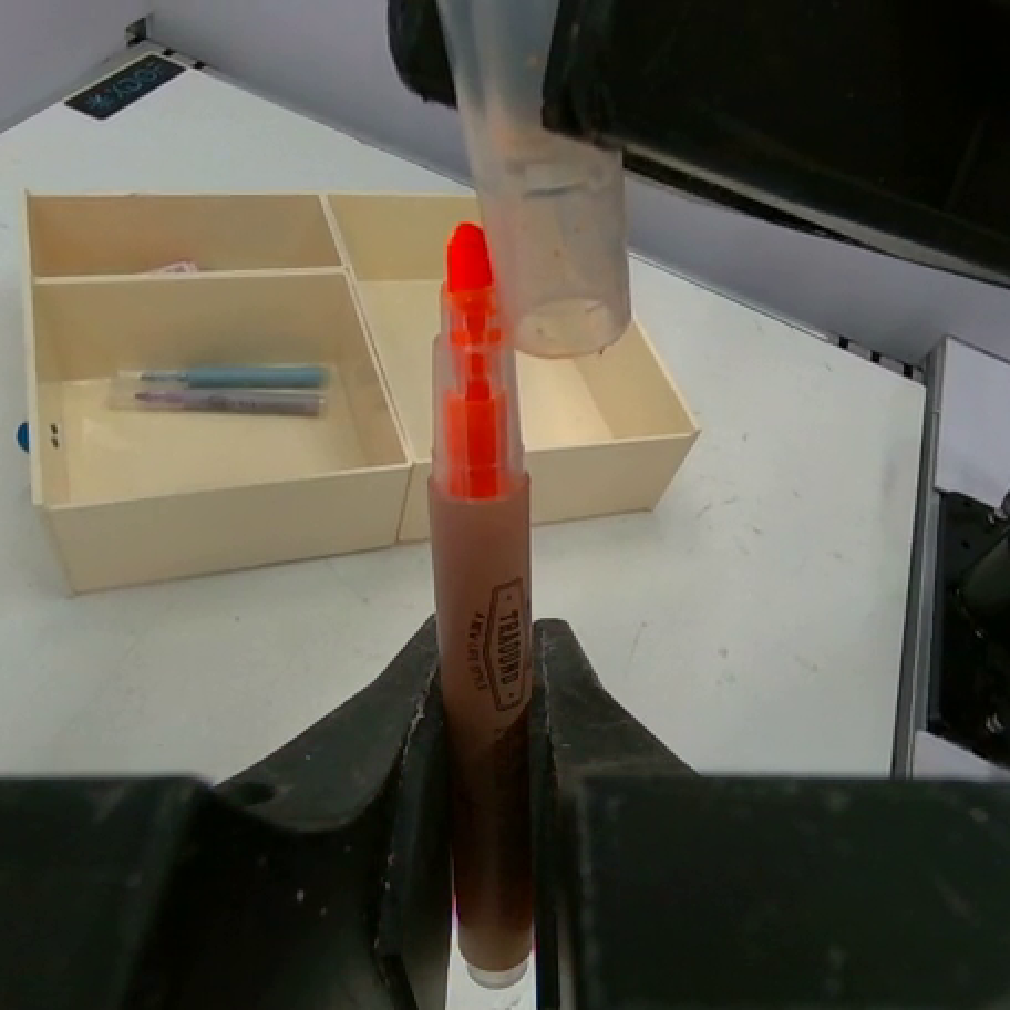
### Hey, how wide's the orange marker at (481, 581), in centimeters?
1.1 cm

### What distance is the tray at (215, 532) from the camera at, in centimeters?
41.7 cm

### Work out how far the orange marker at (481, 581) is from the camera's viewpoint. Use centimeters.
9.4 cm

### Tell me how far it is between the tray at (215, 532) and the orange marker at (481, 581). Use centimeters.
35.5 cm

